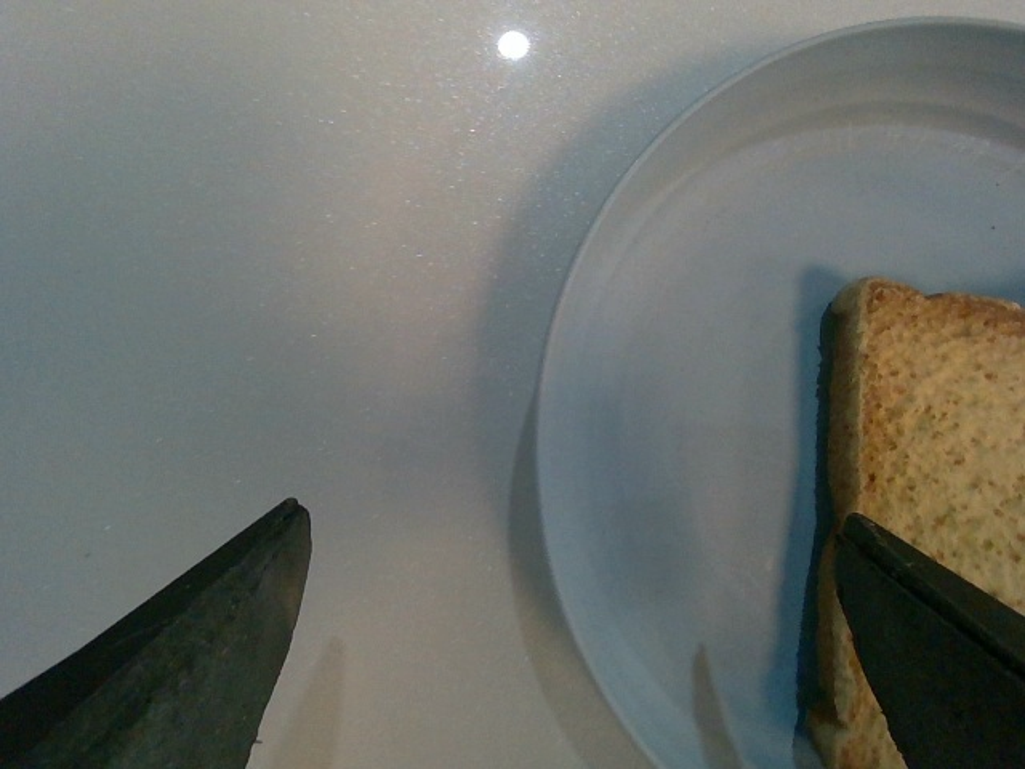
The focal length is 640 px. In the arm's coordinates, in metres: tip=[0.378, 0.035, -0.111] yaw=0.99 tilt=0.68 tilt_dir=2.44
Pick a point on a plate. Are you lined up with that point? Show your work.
Plate: pixel (689, 369)
Spot straight below the gripper: (521, 514)
Gap right in the image ~ 0.040 m
Gap up in the image ~ 0.036 m
Image right, in the arm's axes = (cos(yaw), sin(yaw)) = (cos(0.99), sin(0.99)) = (0.549, 0.836)
Image up, in the arm's axes = (-sin(yaw), cos(yaw)) = (-0.836, 0.549)
Move = gap right * image right + gap up * image up = 0.040 * (0.549, 0.836) + 0.036 * (-0.836, 0.549) = (-0.008, 0.053) m
New position = tip + move = (0.378, 0.035) + (-0.008, 0.053) = (0.370, 0.088) m
Distance to move = sqrt((-0.008)**2 + 0.053**2) = 0.054 m
Lined up (within 0.02 m)? 0.054 >= 0.02, so no
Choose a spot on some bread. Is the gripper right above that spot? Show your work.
Bread: pixel (937, 434)
Spot straight below the gripper: (521, 514)
Gap right in the image ~ 0.092 m
Gap up in the image ~ 0.020 m
Image right, in the arm's axes = (cos(yaw), sin(yaw)) = (cos(0.99), sin(0.99)) = (0.549, 0.836)
Image up, in the arm's axes = (-sin(yaw), cos(yaw)) = (-0.836, 0.549)
Move = gap right * image right + gap up * image up = 0.092 * (0.549, 0.836) + 0.020 * (-0.836, 0.549) = (0.034, 0.088) m
New position = tip + move = (0.378, 0.035) + (0.034, 0.088) = (0.412, 0.123) m
Distance to move = sqrt(0.034**2 + 0.088**2) = 0.094 m
Lined up (within 0.02 m)? 0.094 >= 0.02, so no
